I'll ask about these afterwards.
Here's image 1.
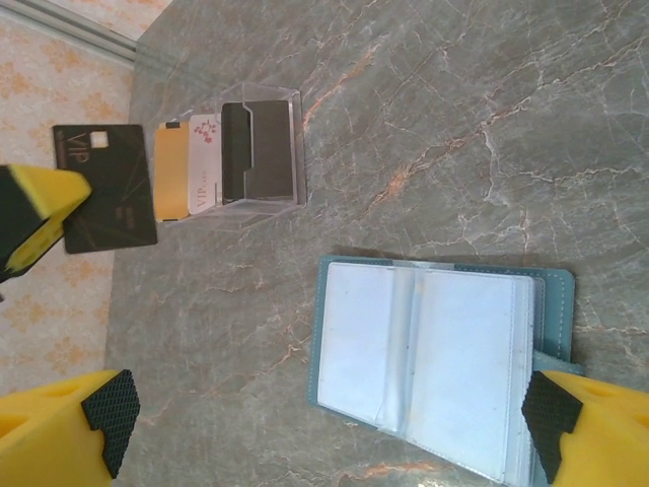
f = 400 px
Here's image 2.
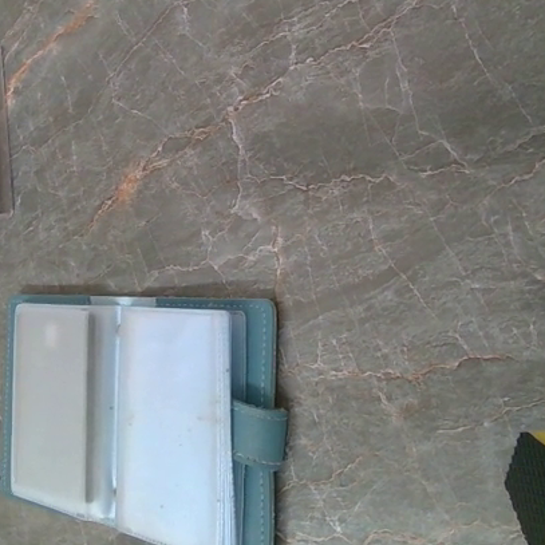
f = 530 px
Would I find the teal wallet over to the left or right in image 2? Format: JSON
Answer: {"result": "left"}
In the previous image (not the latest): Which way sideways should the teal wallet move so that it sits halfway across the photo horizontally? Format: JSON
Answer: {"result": "left"}
